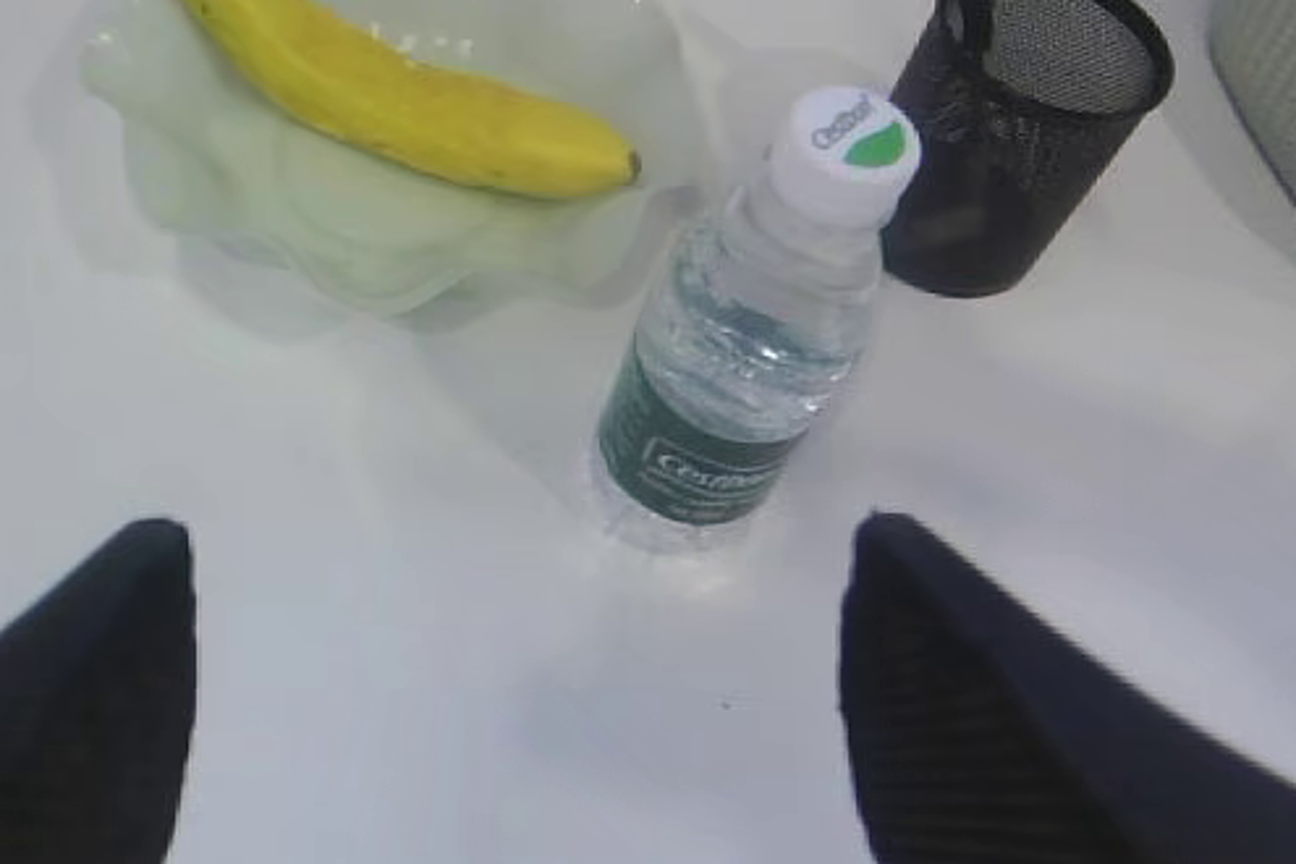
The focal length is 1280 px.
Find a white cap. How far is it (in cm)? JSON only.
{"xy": [846, 153], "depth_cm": 29.2}
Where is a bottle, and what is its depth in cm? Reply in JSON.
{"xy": [752, 323], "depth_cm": 33.0}
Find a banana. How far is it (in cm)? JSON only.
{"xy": [456, 126], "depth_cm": 47.9}
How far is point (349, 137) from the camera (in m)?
0.50
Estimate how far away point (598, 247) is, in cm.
43.8
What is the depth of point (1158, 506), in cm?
45.9
